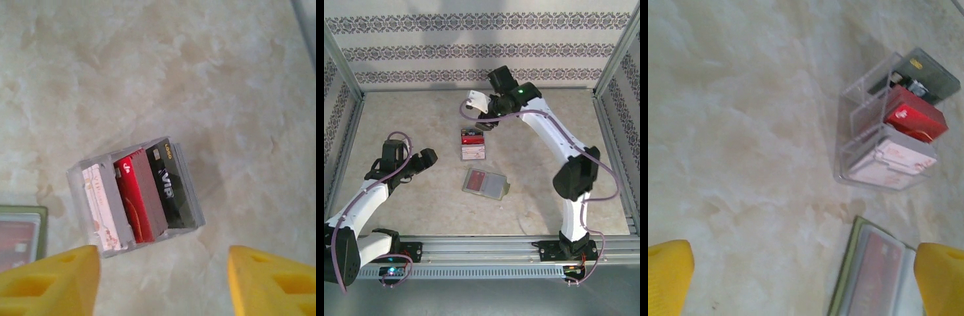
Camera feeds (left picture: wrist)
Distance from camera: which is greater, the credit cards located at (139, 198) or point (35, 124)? point (35, 124)
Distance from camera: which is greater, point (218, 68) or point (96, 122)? point (218, 68)
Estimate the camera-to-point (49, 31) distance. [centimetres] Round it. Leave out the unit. 34
